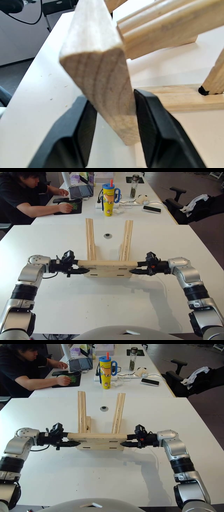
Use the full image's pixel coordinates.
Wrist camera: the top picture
distance camera to the board @ (98,70) (centimeters)	5
distance camera to the spot at pixel (189,21) (centimeters)	9
distance camera to the spot at pixel (175,76) (centimeters)	21
distance camera to the spot at pixel (131,104) (centimeters)	8
distance camera to the spot at pixel (85,25) (centimeters)	6
distance camera to the spot at pixel (113,149) (centimeters)	14
the spot at pixel (175,76) / the board @ (98,70) distance (centimeters)	20
farther from viewpoint the spot at pixel (129,128) vs the spot at pixel (15,100)	spot at pixel (15,100)
